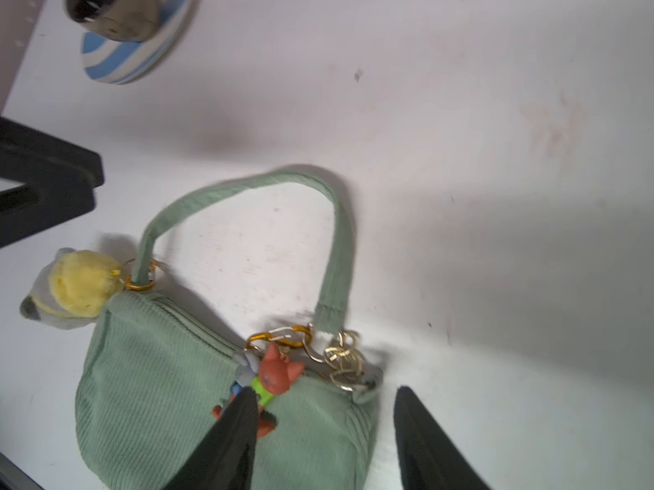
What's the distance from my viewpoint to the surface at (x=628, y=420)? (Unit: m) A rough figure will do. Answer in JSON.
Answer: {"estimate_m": 0.15}
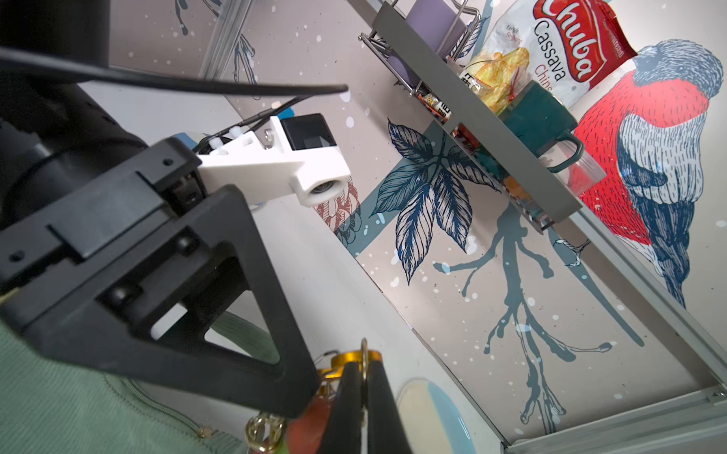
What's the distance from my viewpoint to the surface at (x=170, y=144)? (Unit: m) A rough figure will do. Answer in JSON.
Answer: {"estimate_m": 0.10}
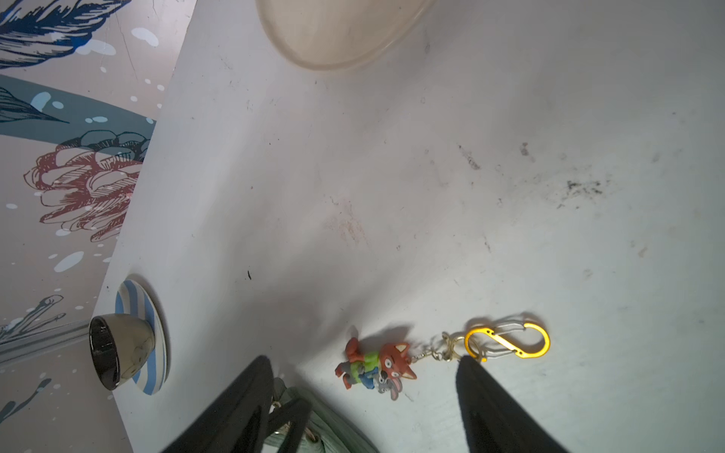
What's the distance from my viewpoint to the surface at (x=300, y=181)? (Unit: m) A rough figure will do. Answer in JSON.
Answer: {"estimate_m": 0.26}
